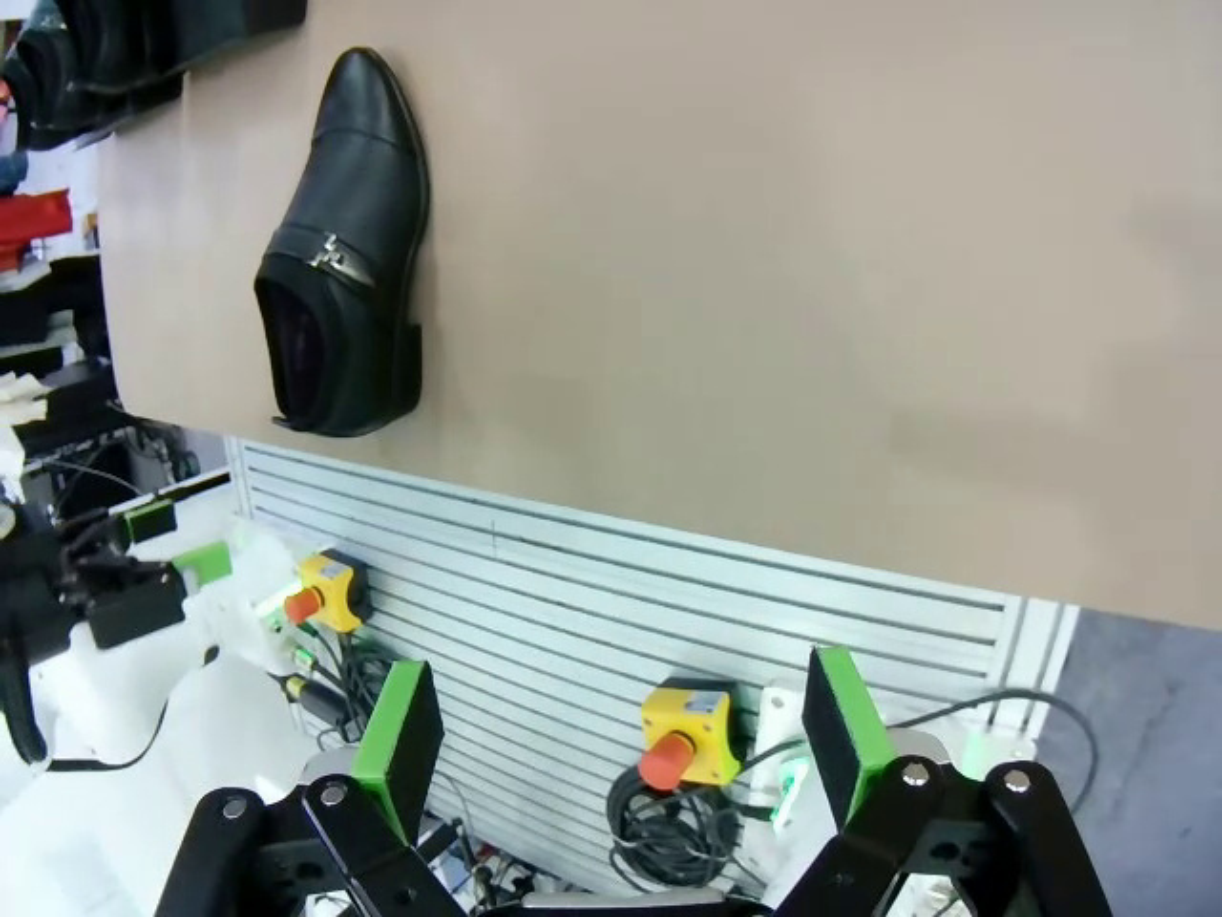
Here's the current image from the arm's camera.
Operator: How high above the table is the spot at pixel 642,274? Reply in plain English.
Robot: It's 0 mm up.
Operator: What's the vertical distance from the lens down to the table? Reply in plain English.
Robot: It's 346 mm up.
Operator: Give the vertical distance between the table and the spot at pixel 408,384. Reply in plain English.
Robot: Its height is 17 mm.
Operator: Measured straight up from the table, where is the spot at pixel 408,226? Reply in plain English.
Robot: Its height is 19 mm.
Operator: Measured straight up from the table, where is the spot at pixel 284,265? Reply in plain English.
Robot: Its height is 90 mm.
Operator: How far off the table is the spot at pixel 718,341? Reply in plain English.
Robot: Its height is 0 mm.
